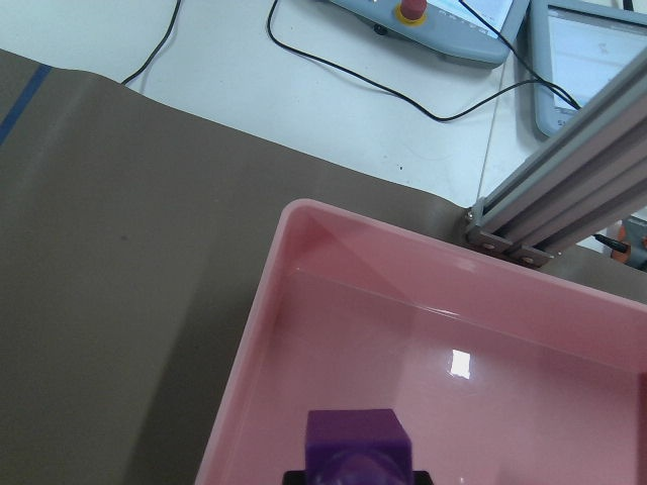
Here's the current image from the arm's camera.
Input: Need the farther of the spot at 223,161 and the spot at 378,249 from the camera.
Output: Between the spot at 223,161 and the spot at 378,249, the one lying at greater depth is the spot at 223,161.
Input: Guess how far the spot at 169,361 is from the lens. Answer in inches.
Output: From the lens, the spot at 169,361 is about 12.6 inches away.
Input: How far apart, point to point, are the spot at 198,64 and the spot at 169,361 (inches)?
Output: The spot at 169,361 lies at a distance from the spot at 198,64 of about 14.3 inches.
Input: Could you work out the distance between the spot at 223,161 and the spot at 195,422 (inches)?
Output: The spot at 195,422 lies at a distance from the spot at 223,161 of about 7.7 inches.
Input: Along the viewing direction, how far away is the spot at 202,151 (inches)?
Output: Relative to the camera, the spot at 202,151 sits at a depth of 14.9 inches.
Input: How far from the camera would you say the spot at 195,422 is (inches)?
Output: The spot at 195,422 appears at a camera distance of 12.2 inches.
